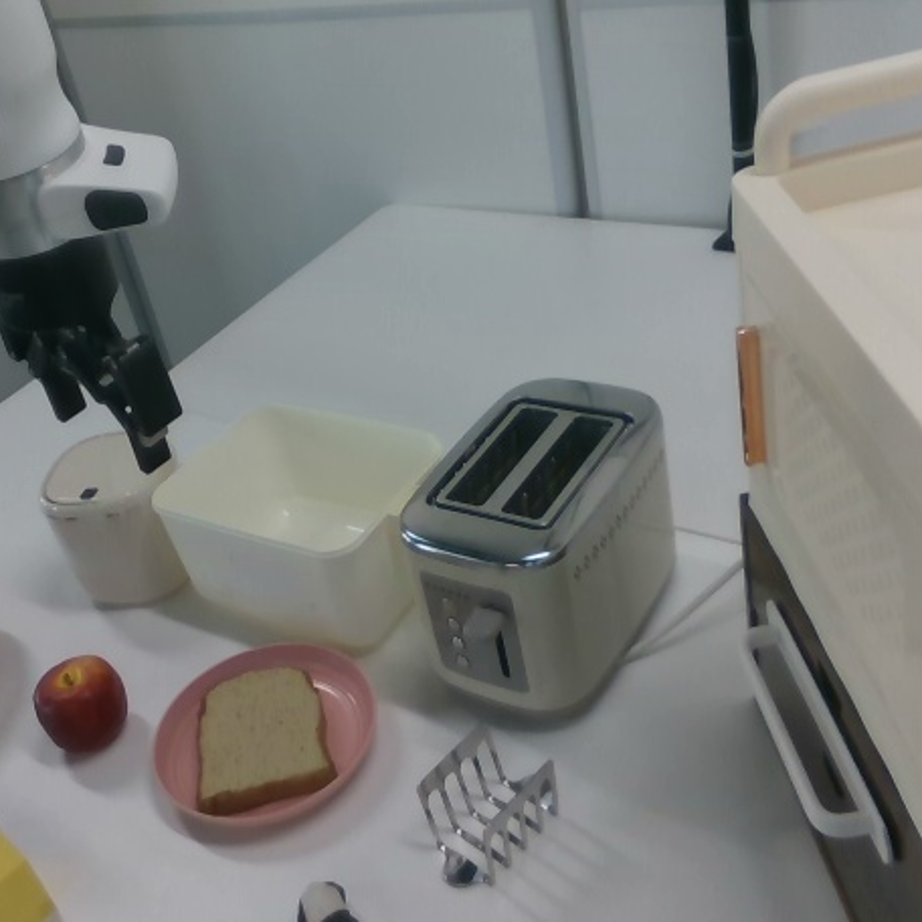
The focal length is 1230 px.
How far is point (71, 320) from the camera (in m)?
0.710
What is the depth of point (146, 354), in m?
0.716
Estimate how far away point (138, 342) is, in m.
0.713
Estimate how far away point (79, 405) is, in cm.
84.1
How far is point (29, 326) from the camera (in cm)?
71.0
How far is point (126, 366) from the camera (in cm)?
70.8
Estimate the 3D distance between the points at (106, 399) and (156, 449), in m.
0.048
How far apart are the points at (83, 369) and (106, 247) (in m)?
0.075
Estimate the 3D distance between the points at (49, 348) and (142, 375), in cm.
8.3
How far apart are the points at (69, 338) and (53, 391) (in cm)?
9.2
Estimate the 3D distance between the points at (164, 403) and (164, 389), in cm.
1.2
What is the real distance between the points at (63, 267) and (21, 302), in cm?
3.3
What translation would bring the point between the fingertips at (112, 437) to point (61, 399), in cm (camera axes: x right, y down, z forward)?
-3.7, -2.6, 1.3
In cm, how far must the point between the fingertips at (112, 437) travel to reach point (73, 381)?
5.0
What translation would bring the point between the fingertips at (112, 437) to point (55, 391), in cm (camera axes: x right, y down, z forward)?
-3.9, -3.1, 0.6
